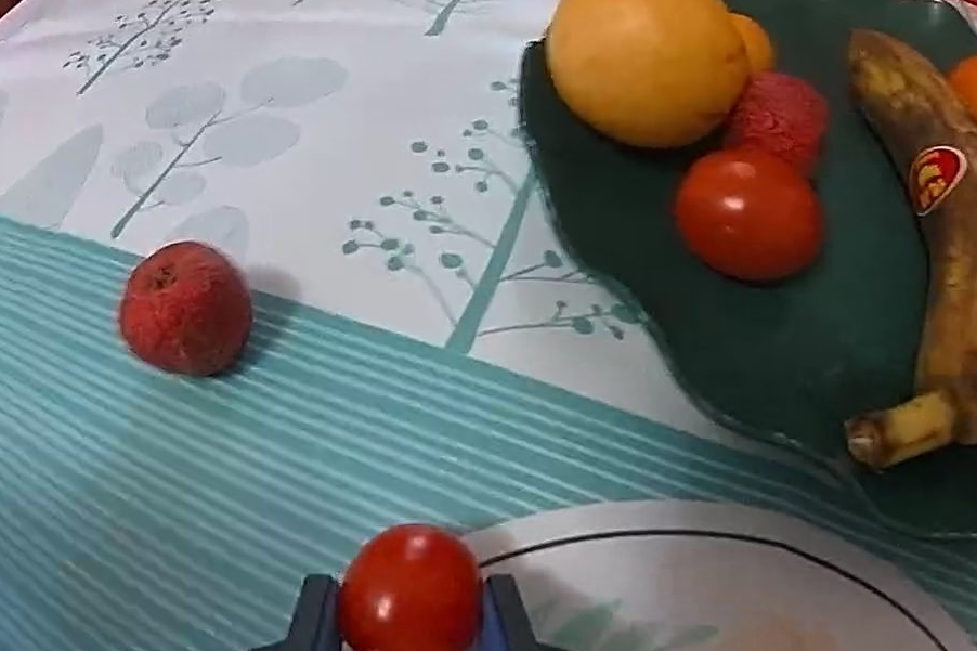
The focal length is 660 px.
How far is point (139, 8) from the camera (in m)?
0.298
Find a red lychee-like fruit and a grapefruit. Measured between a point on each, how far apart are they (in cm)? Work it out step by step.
Red lychee-like fruit: at (184, 308), depth ≈ 14.6 cm
Grapefruit: at (648, 55), depth ≈ 13.1 cm
Difference across the image ≈ 12.3 cm
Depth difference = 14.6 - 13.1 = 1.5 cm
Straight-line distance = √(difference across the image² + depth difference²) = √(12.3² + 1.5²) = 12.4 cm
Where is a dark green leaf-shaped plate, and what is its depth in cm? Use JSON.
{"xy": [622, 282], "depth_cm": 12.7}
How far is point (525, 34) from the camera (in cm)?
21.6
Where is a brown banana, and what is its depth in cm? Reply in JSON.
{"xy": [967, 261], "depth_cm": 10.7}
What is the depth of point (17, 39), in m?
0.329
